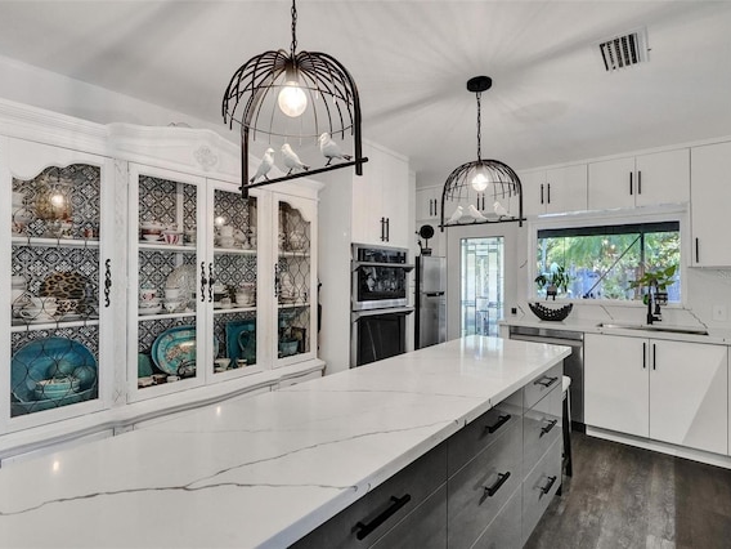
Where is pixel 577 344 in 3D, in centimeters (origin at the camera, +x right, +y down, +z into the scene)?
(174, 58, 341)

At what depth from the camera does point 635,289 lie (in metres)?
3.74

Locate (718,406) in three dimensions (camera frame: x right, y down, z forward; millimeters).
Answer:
(2433, 910, 2884)

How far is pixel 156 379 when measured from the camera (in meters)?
2.15

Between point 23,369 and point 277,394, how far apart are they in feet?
4.01

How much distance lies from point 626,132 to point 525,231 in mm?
1386

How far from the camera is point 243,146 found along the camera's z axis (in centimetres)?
132

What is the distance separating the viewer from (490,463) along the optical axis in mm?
1461

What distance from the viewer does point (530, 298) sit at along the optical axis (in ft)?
13.6

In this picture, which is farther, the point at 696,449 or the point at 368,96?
the point at 696,449

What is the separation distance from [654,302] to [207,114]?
12.6ft

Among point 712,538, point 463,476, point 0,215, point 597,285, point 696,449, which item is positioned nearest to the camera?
point 463,476

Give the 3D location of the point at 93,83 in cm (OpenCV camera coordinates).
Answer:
(-151, -106, 220)

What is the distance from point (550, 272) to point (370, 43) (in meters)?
3.13

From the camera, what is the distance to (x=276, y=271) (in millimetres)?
2691

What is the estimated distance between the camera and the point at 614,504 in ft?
7.87

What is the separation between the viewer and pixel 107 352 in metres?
1.93

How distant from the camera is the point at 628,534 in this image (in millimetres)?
2139

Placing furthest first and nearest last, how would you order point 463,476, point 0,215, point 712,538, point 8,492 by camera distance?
point 712,538 → point 0,215 → point 463,476 → point 8,492

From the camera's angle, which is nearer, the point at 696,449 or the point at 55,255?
the point at 55,255

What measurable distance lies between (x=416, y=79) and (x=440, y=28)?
17.3 inches

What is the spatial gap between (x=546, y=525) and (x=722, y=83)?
2.52 meters

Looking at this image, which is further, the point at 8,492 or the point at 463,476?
the point at 463,476
